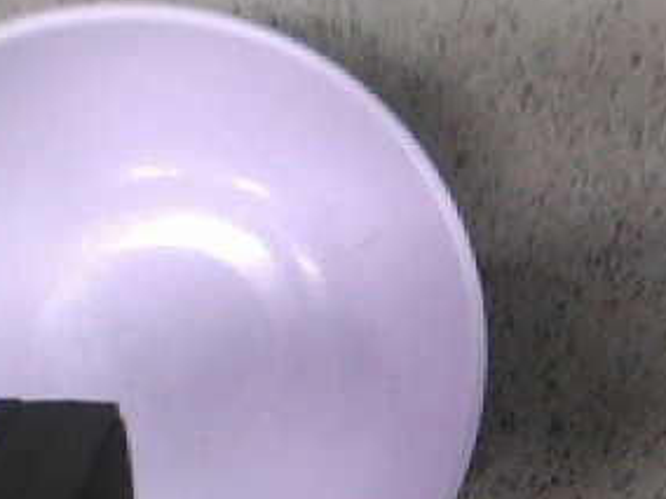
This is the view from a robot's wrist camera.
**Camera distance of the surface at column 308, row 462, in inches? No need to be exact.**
Somewhere near 10 inches.

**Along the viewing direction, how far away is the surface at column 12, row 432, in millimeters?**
It's roughly 105 millimeters from the lens.

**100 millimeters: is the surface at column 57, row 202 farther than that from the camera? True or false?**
True

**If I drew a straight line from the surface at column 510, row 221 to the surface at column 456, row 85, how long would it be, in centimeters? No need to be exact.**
Just about 4 centimeters.

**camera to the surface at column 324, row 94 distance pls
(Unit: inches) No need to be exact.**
Approximately 9 inches.

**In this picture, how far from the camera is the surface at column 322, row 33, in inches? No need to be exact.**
It's 11 inches away.

